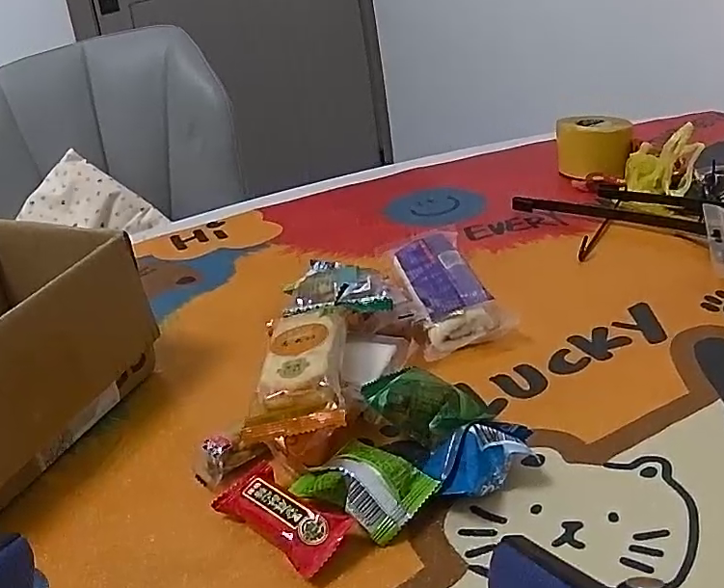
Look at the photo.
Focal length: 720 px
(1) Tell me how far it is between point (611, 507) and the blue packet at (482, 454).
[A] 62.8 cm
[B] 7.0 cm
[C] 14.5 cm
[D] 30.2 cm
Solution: [B]
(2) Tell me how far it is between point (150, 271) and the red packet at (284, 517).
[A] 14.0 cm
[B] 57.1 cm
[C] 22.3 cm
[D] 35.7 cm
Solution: [D]
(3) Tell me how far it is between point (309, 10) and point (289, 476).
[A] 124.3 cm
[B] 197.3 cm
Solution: [B]
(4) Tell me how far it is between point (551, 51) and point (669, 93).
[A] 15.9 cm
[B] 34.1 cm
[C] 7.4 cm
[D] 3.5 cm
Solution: [B]
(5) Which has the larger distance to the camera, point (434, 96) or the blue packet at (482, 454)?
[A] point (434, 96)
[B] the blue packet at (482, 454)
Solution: [A]
